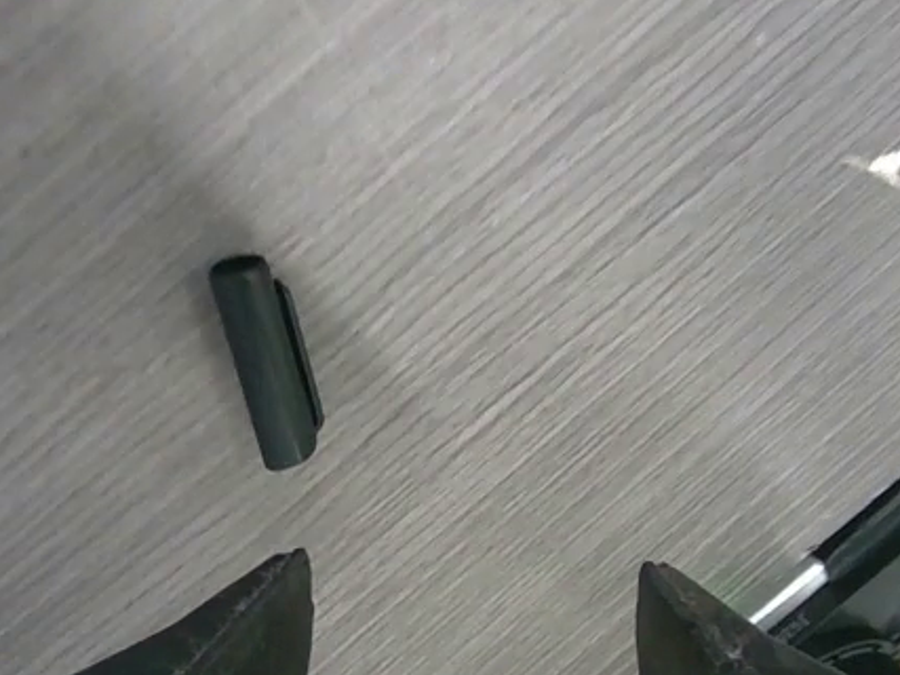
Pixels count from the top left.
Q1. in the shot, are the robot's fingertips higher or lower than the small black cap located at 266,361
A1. lower

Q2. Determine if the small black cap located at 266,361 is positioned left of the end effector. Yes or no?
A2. yes

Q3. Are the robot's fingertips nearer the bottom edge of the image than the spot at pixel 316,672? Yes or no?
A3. no

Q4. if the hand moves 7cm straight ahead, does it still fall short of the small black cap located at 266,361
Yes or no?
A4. no

